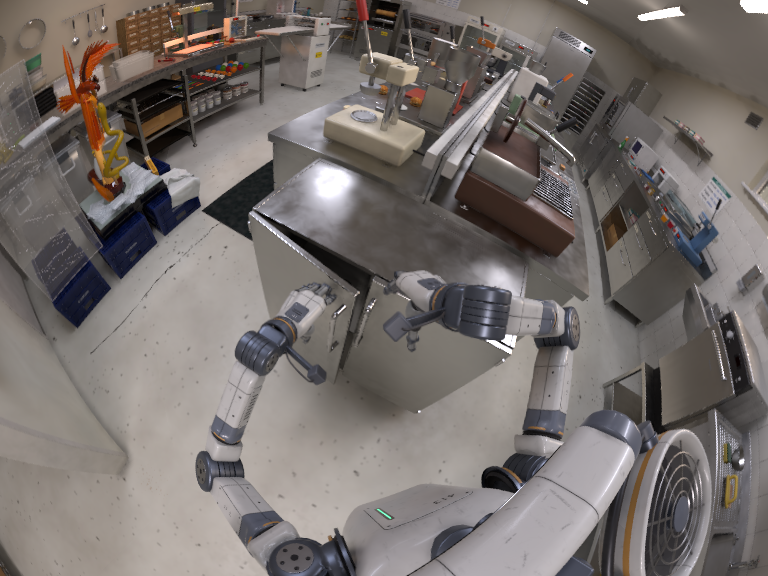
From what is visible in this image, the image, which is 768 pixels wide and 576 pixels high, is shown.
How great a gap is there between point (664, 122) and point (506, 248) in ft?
14.810

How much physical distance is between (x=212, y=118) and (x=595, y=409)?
4.426m

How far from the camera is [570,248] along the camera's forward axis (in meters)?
0.911

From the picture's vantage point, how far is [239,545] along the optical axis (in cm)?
80.8

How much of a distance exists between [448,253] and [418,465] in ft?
3.354

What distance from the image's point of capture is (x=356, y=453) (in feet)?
3.882

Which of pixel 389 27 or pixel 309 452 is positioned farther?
pixel 389 27

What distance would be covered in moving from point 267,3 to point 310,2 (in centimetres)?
135.8

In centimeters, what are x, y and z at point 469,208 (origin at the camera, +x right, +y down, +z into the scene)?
(26.9, -25.0, 87.6)

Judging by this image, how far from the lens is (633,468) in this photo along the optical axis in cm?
24.8

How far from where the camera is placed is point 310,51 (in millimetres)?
2723

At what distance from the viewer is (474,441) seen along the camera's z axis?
131.5 centimetres

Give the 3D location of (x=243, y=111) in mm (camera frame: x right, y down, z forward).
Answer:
(-1598, -2007, 2659)

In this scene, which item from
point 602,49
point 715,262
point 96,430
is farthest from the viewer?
point 602,49

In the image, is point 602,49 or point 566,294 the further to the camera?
point 602,49

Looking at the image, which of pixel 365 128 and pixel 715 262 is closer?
pixel 365 128

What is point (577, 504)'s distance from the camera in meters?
0.134

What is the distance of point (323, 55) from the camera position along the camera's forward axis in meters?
2.975

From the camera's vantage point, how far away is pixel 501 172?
75.3 cm

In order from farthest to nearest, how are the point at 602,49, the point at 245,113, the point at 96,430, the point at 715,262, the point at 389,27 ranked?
the point at 389,27 → the point at 602,49 → the point at 245,113 → the point at 715,262 → the point at 96,430

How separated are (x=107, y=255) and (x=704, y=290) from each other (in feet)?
13.851

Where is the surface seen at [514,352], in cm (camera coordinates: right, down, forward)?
(80.7, 39.9, 166.7)

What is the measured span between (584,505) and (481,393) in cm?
146.2
